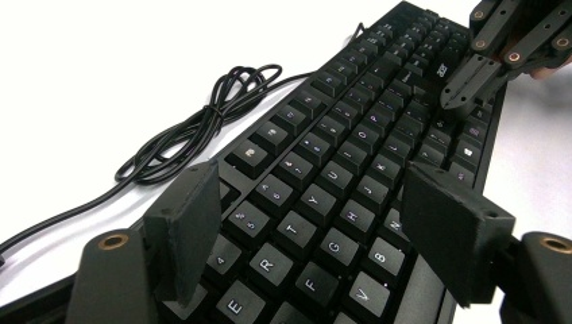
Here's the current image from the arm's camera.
**how far away is the letter keys at (337, 168) from the camera in this shot
Answer in centimetres. Tell me briefly.**
It's roughly 15.3 centimetres from the lens.

**Check which of the spot at (332, 151) and the spot at (399, 69) is farther from the camera. Tell me briefly.**
The more distant is the spot at (399, 69).

**Range to the spot at (393, 253) in centimetres? Tell me briefly.**
The depth is 13.0 centimetres.

**Using depth, how far is the letter keys at (337, 168) from the spot at (501, 184) in centimetres? Tell me briefly.**
It's about 12.2 centimetres.

**Tell me which of the spot at (208, 274) and the spot at (501, 184) is more distant from the lens. Tell me briefly.**
The spot at (501, 184) is further away.

**Distance from camera: which is greater, the spot at (404, 76) or the spot at (23, 253)? Tell me briefly.**
The more distant is the spot at (404, 76).

